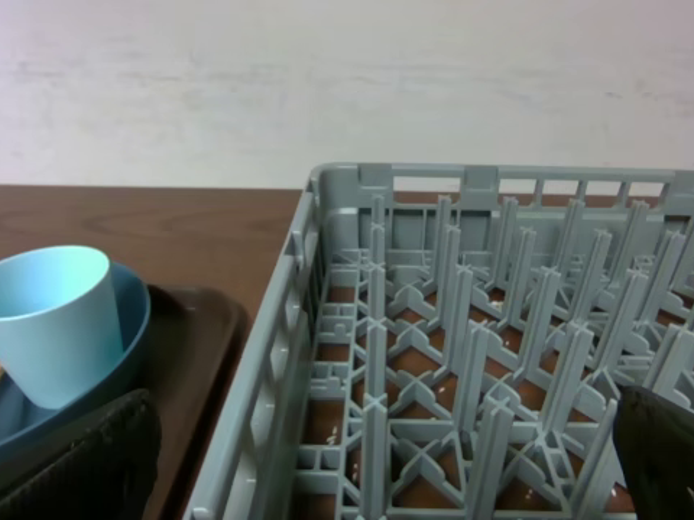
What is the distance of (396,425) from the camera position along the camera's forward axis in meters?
0.270

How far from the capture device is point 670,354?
0.755 ft

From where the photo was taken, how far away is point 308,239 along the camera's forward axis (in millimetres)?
348

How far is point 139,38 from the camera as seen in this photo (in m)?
0.541

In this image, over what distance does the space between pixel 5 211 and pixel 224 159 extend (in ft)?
0.849

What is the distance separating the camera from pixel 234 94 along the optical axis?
56.5cm

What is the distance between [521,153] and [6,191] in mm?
660

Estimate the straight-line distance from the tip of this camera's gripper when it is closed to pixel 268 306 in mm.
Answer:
152

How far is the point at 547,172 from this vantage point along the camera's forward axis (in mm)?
408

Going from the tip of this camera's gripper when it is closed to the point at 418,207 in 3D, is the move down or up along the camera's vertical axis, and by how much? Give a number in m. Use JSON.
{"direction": "up", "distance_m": 0.082}

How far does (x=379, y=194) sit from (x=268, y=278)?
0.425ft

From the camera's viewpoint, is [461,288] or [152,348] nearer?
[461,288]

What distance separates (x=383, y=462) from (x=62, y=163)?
60.8 centimetres

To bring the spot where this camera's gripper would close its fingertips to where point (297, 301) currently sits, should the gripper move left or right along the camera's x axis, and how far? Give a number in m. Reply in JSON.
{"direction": "left", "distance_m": 0.036}

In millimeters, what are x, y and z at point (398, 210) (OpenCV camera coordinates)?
(47, -45, 425)

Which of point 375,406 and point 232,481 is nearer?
point 232,481

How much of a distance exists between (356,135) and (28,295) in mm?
387

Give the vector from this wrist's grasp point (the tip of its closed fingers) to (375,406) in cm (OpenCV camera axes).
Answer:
(0.6, 2.5, 9.6)

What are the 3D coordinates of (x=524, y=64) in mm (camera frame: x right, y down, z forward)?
(203, -224, 522)

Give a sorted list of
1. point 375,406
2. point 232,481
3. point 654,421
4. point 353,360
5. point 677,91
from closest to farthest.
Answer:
point 654,421 → point 232,481 → point 375,406 → point 353,360 → point 677,91

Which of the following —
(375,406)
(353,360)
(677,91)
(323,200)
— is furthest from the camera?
(677,91)

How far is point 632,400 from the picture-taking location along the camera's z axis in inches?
3.43

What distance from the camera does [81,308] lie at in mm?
273

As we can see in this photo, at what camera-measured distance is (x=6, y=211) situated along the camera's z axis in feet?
1.879

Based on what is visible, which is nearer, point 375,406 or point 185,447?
point 375,406

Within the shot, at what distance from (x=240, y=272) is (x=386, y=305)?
0.151 metres

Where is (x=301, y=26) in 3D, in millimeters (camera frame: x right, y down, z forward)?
(-50, -260, 522)
